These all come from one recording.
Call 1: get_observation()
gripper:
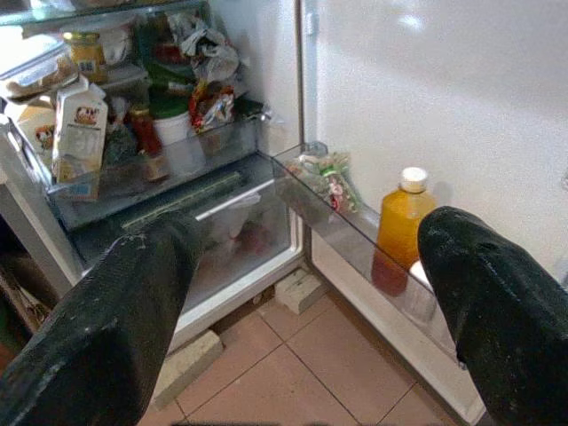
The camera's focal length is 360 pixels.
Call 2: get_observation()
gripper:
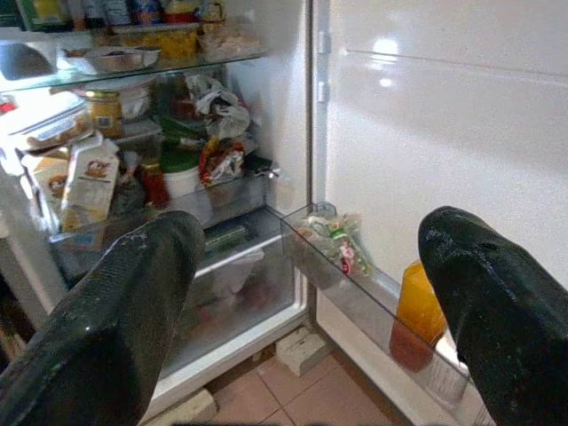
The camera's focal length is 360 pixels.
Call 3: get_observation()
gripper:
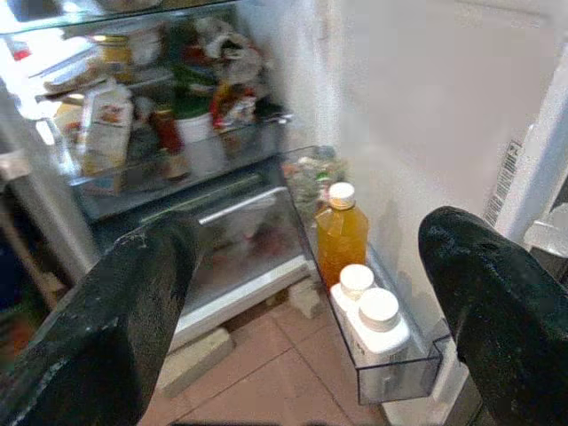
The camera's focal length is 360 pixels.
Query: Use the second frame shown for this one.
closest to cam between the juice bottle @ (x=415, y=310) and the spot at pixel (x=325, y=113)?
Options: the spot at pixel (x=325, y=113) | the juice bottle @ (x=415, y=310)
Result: the juice bottle @ (x=415, y=310)
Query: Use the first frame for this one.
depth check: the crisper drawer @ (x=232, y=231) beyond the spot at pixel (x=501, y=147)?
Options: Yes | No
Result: Yes
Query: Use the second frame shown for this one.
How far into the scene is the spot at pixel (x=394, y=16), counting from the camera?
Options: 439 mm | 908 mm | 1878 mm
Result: 439 mm
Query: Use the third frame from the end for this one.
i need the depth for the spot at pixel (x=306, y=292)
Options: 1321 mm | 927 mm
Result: 927 mm
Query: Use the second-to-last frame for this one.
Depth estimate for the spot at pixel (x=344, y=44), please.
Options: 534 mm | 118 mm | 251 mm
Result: 534 mm
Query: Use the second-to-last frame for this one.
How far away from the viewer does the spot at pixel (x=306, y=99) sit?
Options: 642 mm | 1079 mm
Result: 642 mm
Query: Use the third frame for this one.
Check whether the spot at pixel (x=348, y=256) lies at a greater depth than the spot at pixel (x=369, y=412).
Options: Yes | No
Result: No
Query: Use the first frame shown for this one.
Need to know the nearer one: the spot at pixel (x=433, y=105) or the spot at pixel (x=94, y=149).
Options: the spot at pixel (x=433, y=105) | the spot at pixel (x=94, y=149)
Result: the spot at pixel (x=433, y=105)
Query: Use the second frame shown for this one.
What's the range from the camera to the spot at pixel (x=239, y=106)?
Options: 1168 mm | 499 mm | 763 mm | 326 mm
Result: 763 mm
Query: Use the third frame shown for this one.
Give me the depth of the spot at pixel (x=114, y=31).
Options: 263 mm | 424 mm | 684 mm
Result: 684 mm
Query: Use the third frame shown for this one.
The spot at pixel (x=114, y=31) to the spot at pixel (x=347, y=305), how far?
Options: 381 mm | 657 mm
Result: 657 mm
